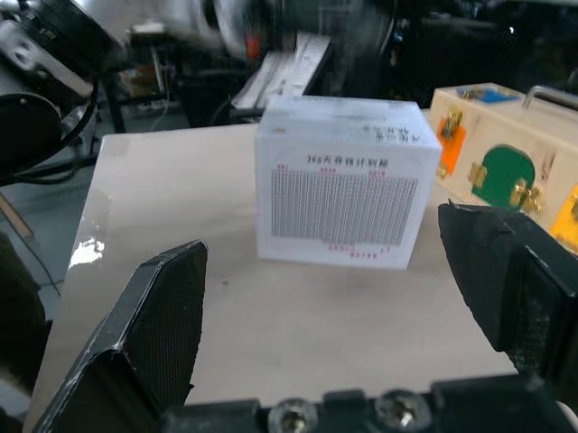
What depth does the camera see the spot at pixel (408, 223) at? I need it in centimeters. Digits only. 34.0
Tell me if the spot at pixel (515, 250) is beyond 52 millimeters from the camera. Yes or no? Yes
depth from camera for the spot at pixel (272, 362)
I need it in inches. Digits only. 11.6
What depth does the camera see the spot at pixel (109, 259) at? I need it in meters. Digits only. 0.367
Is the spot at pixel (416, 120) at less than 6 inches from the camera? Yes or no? No
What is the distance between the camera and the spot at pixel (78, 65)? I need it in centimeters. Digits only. 27.4
